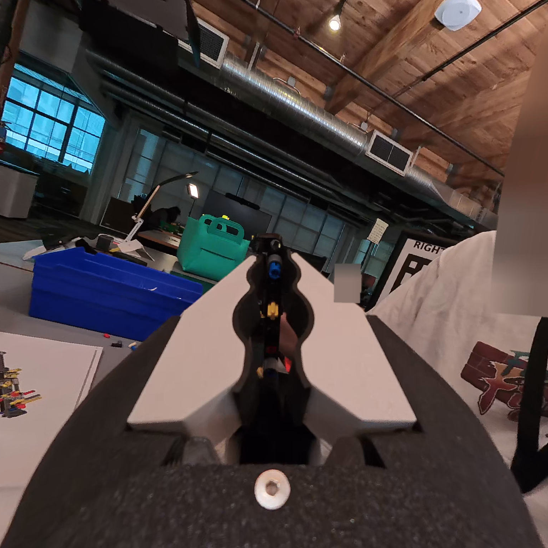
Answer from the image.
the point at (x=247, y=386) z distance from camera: 0.071 m
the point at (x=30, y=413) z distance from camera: 0.282 m
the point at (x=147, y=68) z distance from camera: 5.055 m
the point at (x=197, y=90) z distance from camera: 5.167 m
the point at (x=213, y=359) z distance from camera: 0.078 m
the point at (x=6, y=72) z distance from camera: 3.437 m
